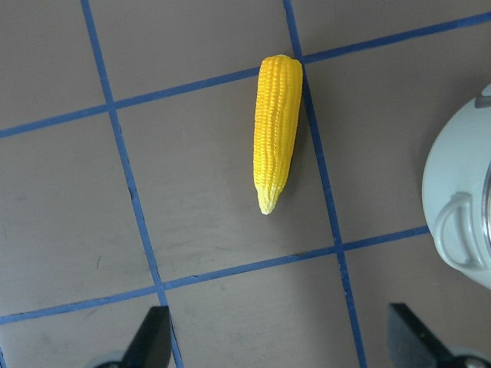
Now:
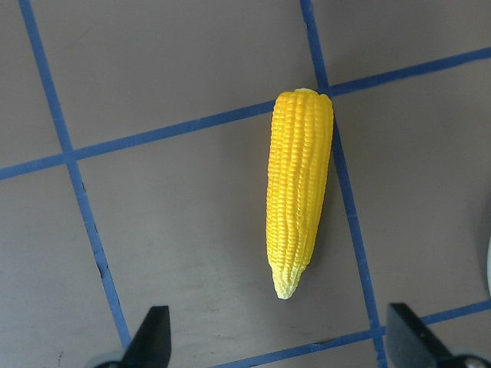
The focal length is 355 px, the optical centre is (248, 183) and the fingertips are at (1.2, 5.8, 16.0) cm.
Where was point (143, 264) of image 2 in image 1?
[162, 188]
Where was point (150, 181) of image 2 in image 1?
[169, 126]
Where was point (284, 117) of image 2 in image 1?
[265, 74]
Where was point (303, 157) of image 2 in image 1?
[278, 103]
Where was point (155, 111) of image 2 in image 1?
[174, 73]
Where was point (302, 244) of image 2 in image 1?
[278, 168]
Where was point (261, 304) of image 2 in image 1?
[250, 223]
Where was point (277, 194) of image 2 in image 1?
[260, 131]
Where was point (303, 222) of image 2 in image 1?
[278, 151]
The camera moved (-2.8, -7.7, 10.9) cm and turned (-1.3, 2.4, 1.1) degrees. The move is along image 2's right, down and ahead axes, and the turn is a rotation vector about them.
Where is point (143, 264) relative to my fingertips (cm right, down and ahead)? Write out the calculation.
Match in image 1: (162, 188)
Lens distortion: small
Without the rotation = (162, 188) rotated by (1.3, -2.4, -1.1) degrees = (146, 182)
Shift in y = 182 - 264 = -82 px
Pixels from centre = 182 - 183 = -1 px
Depth = (focal length · move down - pixels from centre · move ahead) / shift = (355 · (-7.7) - (-1) · 10.9) / (-82) = (-2733.5 - (-10.9)) / (-82) = -2722.6 / (-82) = 33.2 cm
Right of the camera = (x - centre x) · depth / focal length = (143 - 248) · 33.2 / 355 = -9.8 cm
Down from the camera = (y - centre y) · depth / focal length = (264 - 183) · 33.2 / 355 = 7.6 cm
Offset = (right, down, depth) - fingertips = (-9.8, 7.6, 33.2) - (1.2, 5.8, 16.0) = (-11.0, 1.8, 17.2) cm
Would closing now pinch that exact spot? no
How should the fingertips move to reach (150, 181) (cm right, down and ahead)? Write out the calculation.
Match in image 1: (169, 126)
Lens distortion: small
Without the rotation = (169, 126) rotated by (1.3, -2.4, -1.1) degrees = (152, 119)
Shift in y = 119 - 181 = -62 px
Pixels from centre = 119 - 183 = -64 px
Depth = (focal length · move down - pixels from centre · move ahead) / shift = (355 · (-7.7) - (-64) · 10.9) / (-62) = (-2733.5 - (-697.6)) / (-62) = -2035.9 / (-62) = 32.8 cm
Right of the camera = (x - centre x) · depth / focal length = (150 - 248) · 32.8 / 355 = -9.1 cm
Down from the camera = (y - centre y) · depth / focal length = (181 - 183) · 32.8 / 355 = -0.2 cm
Offset = (right, down, depth) - fingertips = (-9.1, -0.2, 32.8) - (1.2, 5.8, 16.0) = (-10.3, -6.0, 16.8) cm
Would closing now pinch that exact spot? no
